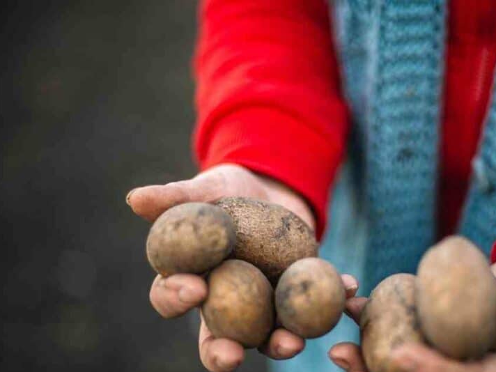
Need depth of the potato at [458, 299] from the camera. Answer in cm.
58 centimeters

